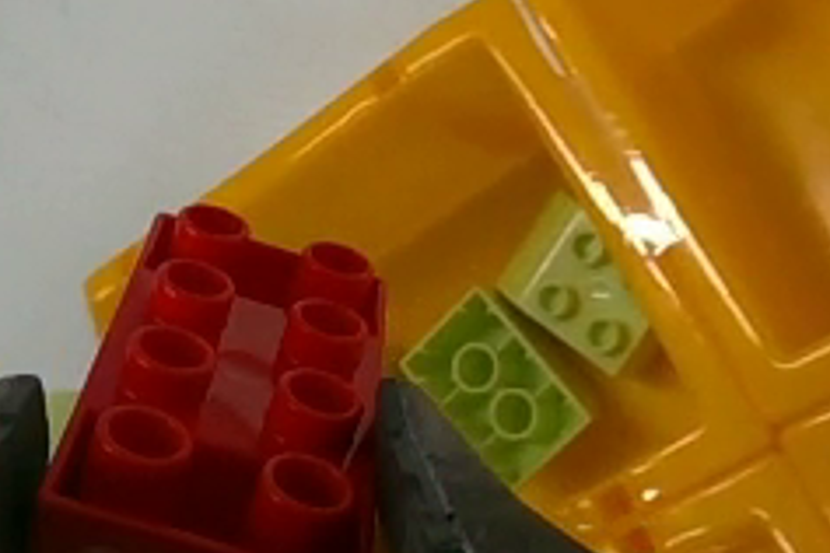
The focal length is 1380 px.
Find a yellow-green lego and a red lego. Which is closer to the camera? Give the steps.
Yellow-green lego: at (481, 369), depth ≈ 36.5 cm
Red lego: at (208, 484), depth ≈ 13.7 cm
Depths: 13.7 < 36.5
Closer to the camera: red lego
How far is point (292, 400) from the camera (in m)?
0.141
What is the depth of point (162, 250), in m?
0.170
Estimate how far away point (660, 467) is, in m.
0.279
